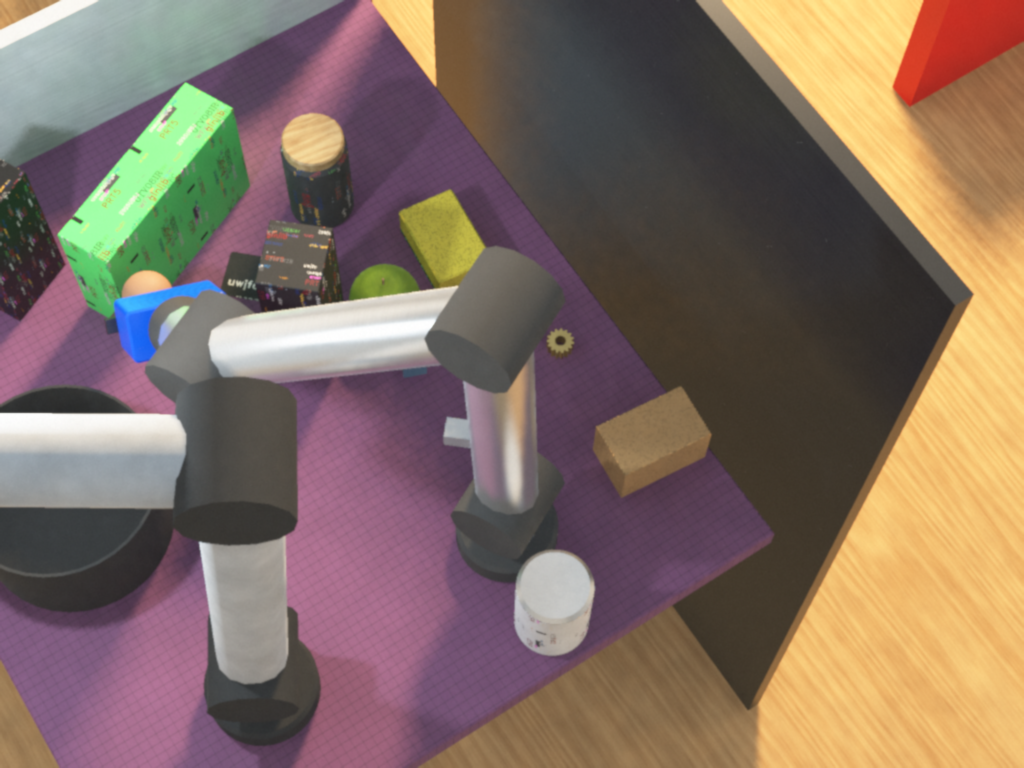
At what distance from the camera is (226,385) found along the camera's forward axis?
1206mm

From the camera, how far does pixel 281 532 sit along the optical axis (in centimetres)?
122.7

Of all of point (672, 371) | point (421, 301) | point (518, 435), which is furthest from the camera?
point (672, 371)

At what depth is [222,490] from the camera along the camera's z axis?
1.174m

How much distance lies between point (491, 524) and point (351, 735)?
0.834 feet

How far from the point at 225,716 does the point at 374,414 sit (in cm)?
37.5

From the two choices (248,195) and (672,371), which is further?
(672,371)

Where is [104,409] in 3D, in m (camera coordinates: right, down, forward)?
(-0.409, 0.026, 1.785)

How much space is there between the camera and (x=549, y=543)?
5.825ft

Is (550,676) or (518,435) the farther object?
(550,676)

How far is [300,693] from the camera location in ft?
5.599

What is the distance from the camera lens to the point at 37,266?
1886mm

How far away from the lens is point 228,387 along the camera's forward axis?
120.6 cm

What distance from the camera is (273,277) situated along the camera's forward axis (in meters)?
1.724

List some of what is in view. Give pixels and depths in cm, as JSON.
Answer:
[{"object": "can", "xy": [553, 602], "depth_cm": 167.1}, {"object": "gear", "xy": [557, 348], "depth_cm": 189.0}]

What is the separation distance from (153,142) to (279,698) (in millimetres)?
598

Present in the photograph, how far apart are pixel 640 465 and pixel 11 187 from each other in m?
0.683

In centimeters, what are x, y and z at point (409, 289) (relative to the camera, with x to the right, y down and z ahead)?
(-10.7, -9.9, 186.6)
